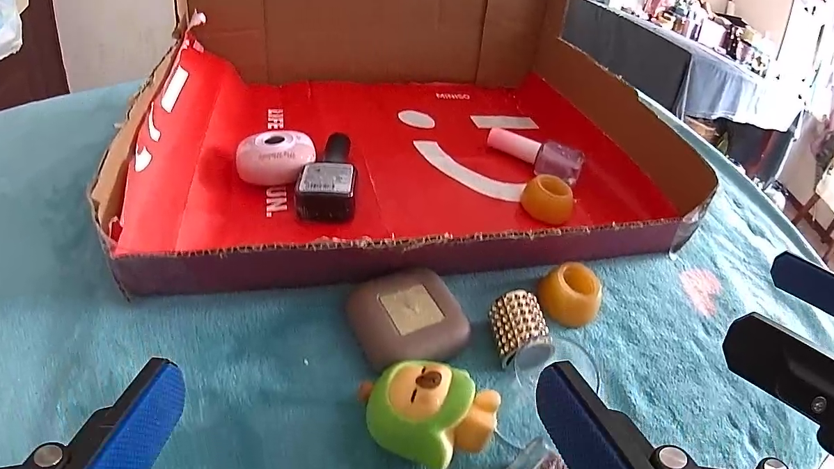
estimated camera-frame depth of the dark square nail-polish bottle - 0.240 m
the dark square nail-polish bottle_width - 0.033 m
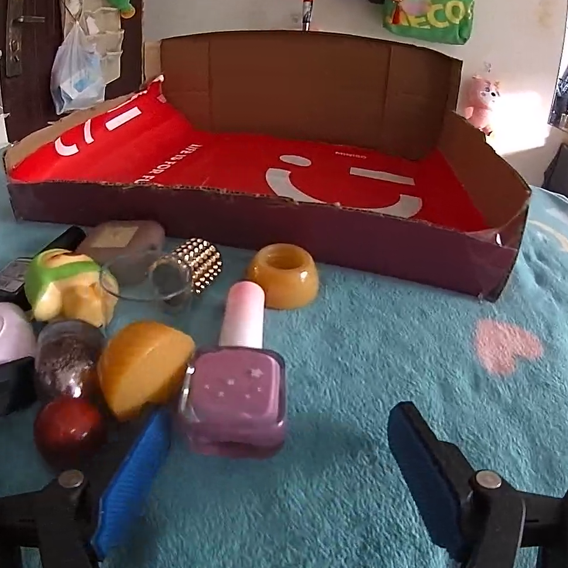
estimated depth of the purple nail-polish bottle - 0.110 m
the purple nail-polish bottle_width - 0.033 m
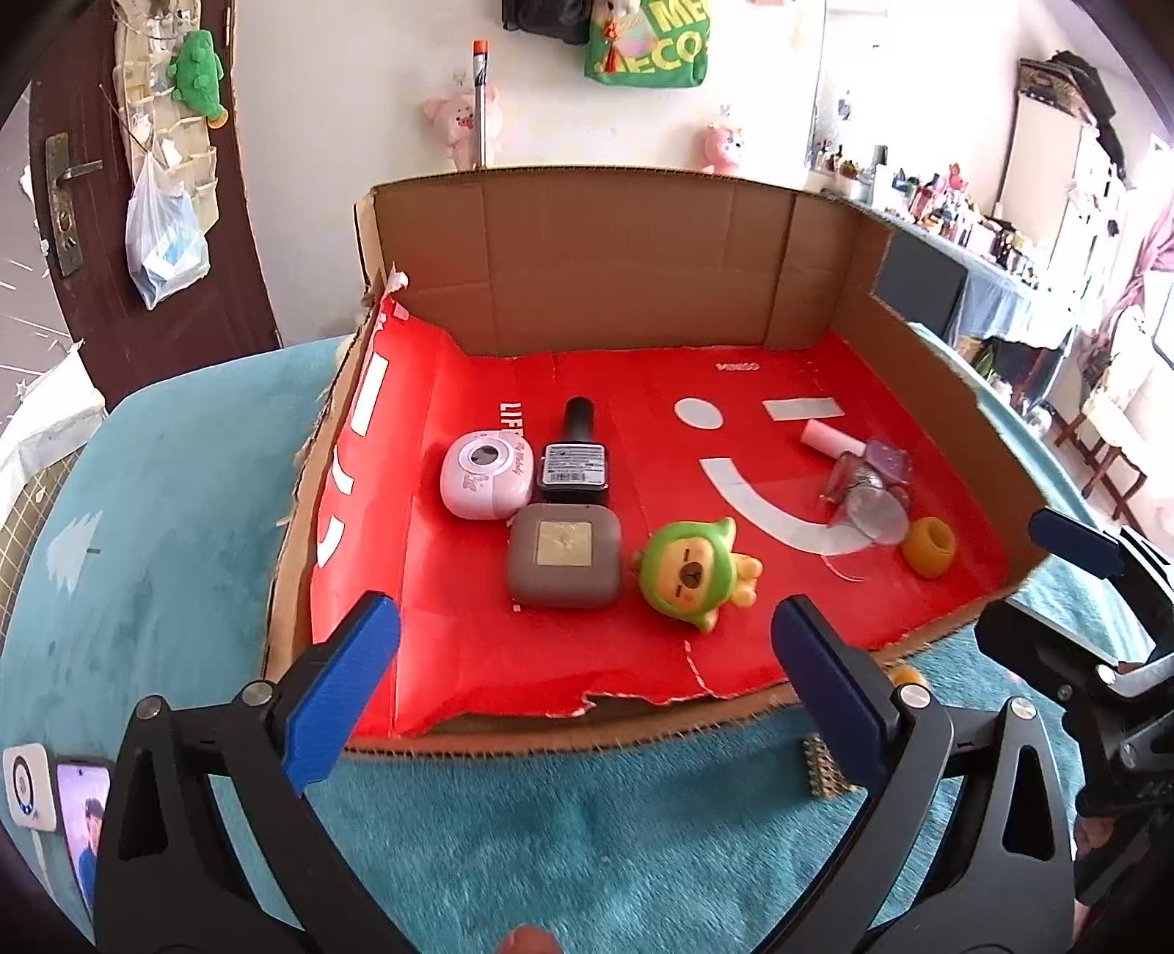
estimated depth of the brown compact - 0.189 m
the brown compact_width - 0.047 m
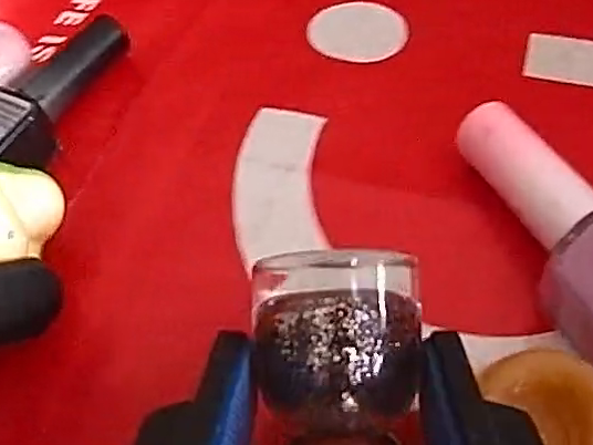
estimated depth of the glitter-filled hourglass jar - 0.109 m
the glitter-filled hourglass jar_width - 0.028 m
